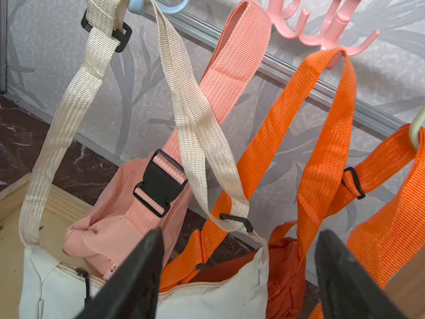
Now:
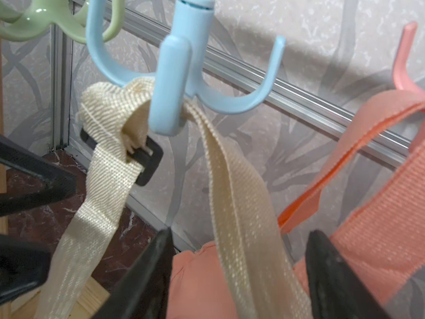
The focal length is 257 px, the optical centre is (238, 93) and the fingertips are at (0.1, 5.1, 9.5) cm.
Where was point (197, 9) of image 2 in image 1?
out of view
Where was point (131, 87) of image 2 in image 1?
out of view
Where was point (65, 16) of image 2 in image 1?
out of view
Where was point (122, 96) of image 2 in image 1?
out of view
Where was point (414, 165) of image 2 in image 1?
[240, 28]
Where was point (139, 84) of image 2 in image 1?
out of view
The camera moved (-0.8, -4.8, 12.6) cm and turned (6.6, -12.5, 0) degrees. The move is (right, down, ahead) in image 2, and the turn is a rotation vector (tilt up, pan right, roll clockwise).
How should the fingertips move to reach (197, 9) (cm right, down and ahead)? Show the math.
Match in image 1: out of view, so can't triangulate
Depth by eye ≈ 8.2 cm
Right of the camera ≈ -1.3 cm
Down from the camera ≈ -2.5 cm
From the fingertips = (right, down, depth) - fingertips = (-1.3, -2.5, 8.2) - (0.1, 5.1, 9.5) = (-1.4, -7.6, -1.3) cm
Between the fingers? no
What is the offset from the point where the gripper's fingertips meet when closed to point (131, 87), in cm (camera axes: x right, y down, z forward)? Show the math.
Match in image 1: out of view, so can't triangulate
Depth by eye ≈ 10.1 cm
Right of the camera = (x - centre x) · depth / focal length = (131 - 238) · 10.1 / 257 = -4.2 cm
Down from the camera = (y - centre y) · depth / focal length = (87 - 93) · 10.1 / 257 = -0.2 cm
From the fingertips = (right, down, depth) - fingertips = (-4.2, -0.2, 10.1) - (0.1, 5.1, 9.5) = (-4.3, -5.3, 0.6) cm
Between the fingers? no
